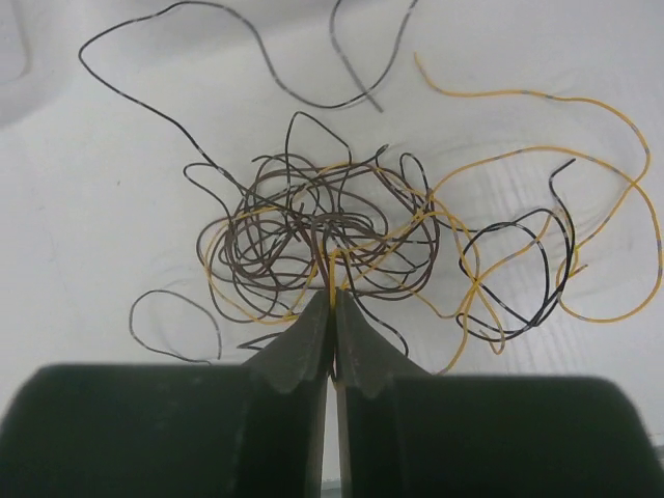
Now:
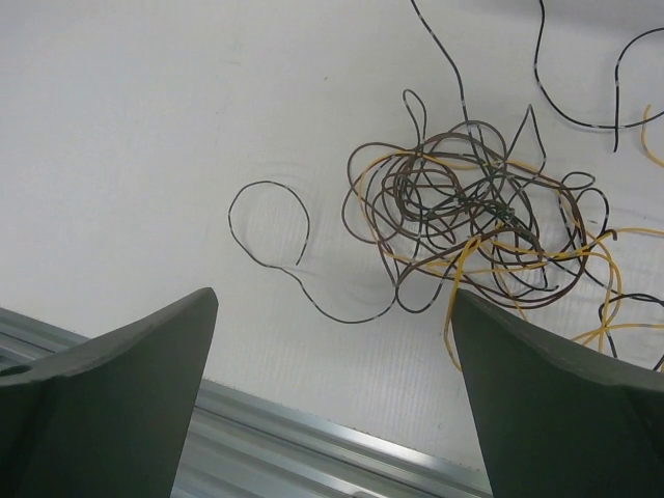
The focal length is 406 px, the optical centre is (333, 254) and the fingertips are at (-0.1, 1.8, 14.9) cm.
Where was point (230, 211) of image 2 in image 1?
[133, 332]
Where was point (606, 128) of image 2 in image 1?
[358, 98]
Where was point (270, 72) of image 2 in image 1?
[73, 201]
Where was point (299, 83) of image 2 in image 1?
[102, 199]
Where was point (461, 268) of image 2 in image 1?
[334, 286]
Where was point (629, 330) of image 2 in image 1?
[498, 270]
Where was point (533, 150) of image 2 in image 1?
[334, 147]
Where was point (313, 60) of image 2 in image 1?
[101, 172]
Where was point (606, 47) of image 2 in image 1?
[316, 30]
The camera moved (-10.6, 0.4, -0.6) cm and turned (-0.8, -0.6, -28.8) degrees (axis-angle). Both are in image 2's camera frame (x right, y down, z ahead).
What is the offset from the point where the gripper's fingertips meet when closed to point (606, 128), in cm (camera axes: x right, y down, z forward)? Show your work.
In image 1: (358, 98)
Lens distortion: small
Corrected for the turn = (358, 98) rotated by (0.8, 0.6, 28.8) degrees = (436, 124)
Parallax in x = 436 - 606 = -170 px
Pixels from centre = 436 - 333 = 103 px
Depth = (focal length * move right - pixels from centre * move ahead) / parallax = (406 * (-10.6) - 103 * (-0.6)) / (-170) = (-4303.6 - (-61.8)) / (-170) = -4241.8 / (-170) = 25.0 cm
Right of the camera ≈ 17.1 cm
Down from the camera ≈ -7.9 cm
Offset = (right, down, depth) - fingertips = (17.1, -7.9, 25.0) - (-0.1, 1.8, 14.9) = (17.2, -9.7, 10.1) cm
Between the fingers? no
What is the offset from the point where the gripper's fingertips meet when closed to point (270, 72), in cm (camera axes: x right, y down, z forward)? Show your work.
In image 1: (73, 201)
Lens distortion: small
Corrected for the turn = (73, 201) rotated by (0.8, 0.6, 28.8) degrees = (137, 78)
Parallax in x = 137 - 270 = -133 px
Pixels from centre = 137 - 333 = -196 px
Depth = (focal length * move right - pixels from centre * move ahead) / parallax = (406 * (-10.6) - (-196) * (-0.6)) / (-133) = (-4303.6 - 117.6) / (-133) = -4421.2 / (-133) = 33.2 cm
Right of the camera = (x - centre x) * depth / focal length = (270 - 333) * 33.2 / 406 = -5.2 cm
Down from the camera = (y - centre y) * depth / focal length = (72 - 254) * 33.2 / 406 = -14.9 cm
Offset = (right, down, depth) - fingertips = (-5.2, -14.9, 33.2) - (-0.1, 1.8, 14.9) = (-5.1, -16.7, 18.3) cm
Between the fingers? no
